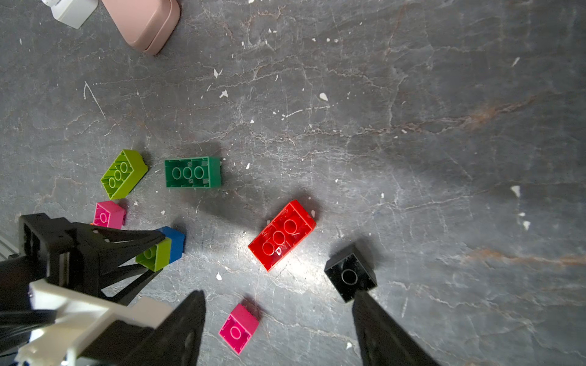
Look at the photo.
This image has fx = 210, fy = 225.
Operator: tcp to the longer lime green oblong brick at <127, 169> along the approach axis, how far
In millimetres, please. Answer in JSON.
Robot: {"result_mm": 183}
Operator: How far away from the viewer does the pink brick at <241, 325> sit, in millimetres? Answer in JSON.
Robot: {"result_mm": 222}
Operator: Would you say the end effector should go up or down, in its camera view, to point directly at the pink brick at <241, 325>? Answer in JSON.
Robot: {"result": "down"}
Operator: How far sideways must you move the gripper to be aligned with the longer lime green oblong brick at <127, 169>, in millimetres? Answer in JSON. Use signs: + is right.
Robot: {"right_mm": -204}
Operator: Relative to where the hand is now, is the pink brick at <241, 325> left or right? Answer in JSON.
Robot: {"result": "left"}
